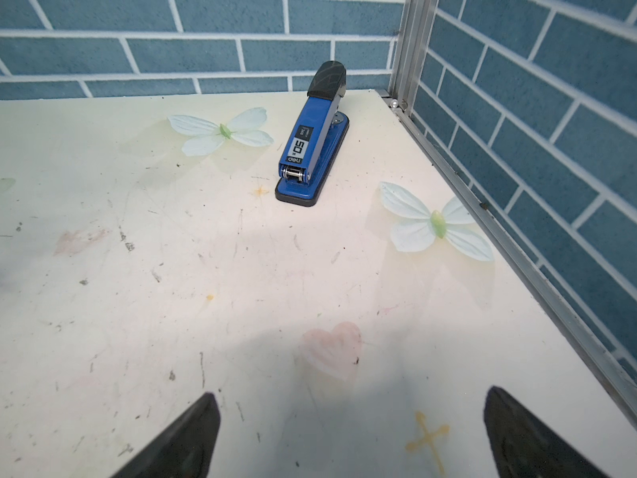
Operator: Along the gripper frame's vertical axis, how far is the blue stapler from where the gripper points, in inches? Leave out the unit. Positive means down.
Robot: -2.7
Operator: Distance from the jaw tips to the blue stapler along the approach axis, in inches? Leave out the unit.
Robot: 7.6
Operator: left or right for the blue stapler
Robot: left
